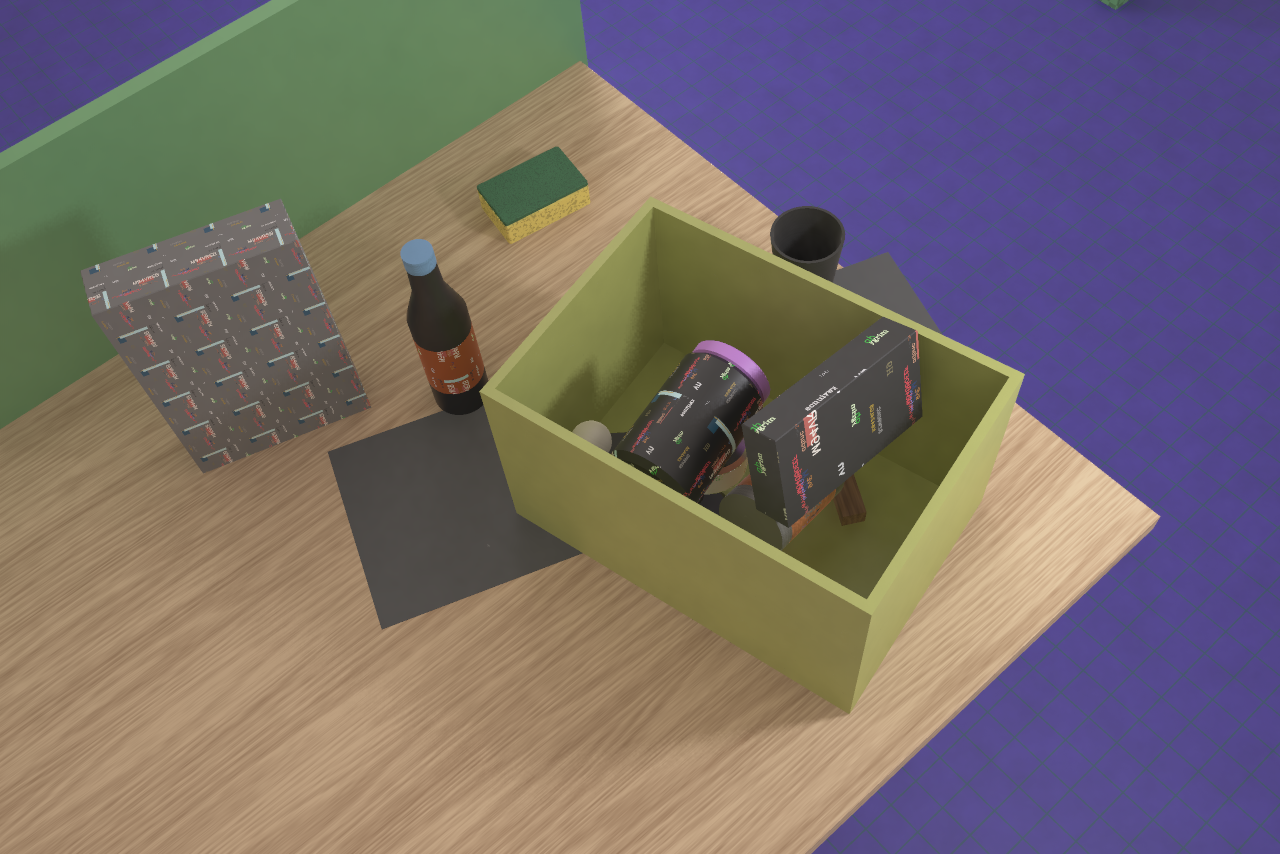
true distance the jar at 696,419 to the bottle at 442,333 - 28.5 centimetres
true distance the box at 833,420 to the spot at 279,235 - 51.3 centimetres
true distance the spot at 1036,610 to the spot at 1195,214 - 130.2 centimetres
true distance the spot at 921,358 to the spot at 494,687 - 49.1 centimetres
true distance the spot at 163,335 to the spot at 471,400 - 31.6 centimetres
